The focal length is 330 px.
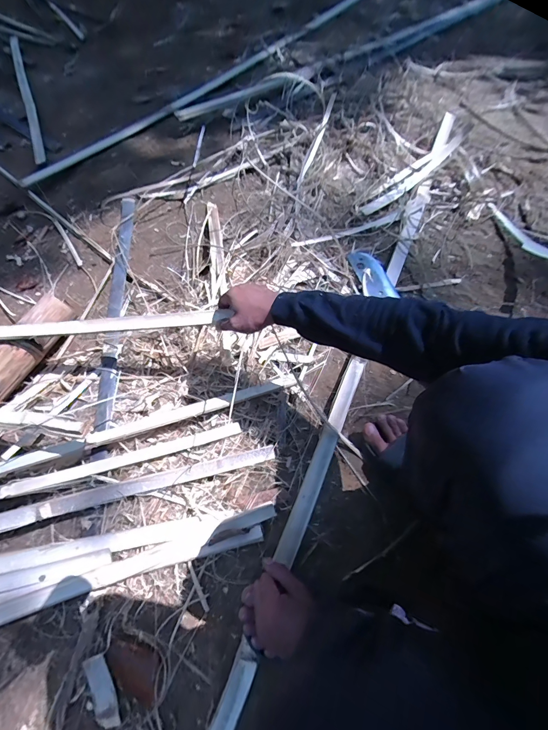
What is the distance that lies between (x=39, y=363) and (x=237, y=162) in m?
0.793

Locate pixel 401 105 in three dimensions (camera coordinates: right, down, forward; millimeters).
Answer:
(425, -863, 1067)

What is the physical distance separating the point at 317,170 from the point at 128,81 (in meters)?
0.929

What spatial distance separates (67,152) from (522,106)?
5.105 feet

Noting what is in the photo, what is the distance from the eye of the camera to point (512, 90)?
113.1cm

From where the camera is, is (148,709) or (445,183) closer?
(148,709)

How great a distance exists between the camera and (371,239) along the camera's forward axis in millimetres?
843

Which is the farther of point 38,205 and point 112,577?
point 38,205

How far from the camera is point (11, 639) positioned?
52.4 centimetres

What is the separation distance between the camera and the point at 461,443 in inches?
7.53

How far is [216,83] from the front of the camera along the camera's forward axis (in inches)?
46.93

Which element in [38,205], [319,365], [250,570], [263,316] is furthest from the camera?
[38,205]

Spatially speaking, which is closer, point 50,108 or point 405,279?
point 405,279

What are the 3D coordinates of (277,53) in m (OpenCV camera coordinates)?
(0.015, -1.243, 1.272)

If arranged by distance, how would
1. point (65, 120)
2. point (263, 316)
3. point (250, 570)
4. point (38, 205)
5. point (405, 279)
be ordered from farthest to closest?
point (65, 120) > point (38, 205) > point (405, 279) > point (250, 570) > point (263, 316)

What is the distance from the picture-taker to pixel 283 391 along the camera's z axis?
666mm

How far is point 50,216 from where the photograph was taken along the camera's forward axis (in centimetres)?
89.4

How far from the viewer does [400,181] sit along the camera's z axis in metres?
0.908

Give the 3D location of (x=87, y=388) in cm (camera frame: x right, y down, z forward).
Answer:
(-38.8, 4.9, 67.6)

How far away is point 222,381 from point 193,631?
42.3cm

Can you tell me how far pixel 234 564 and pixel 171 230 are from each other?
0.786 m

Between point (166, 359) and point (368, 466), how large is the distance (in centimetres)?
46.6

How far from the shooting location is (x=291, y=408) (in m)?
0.675
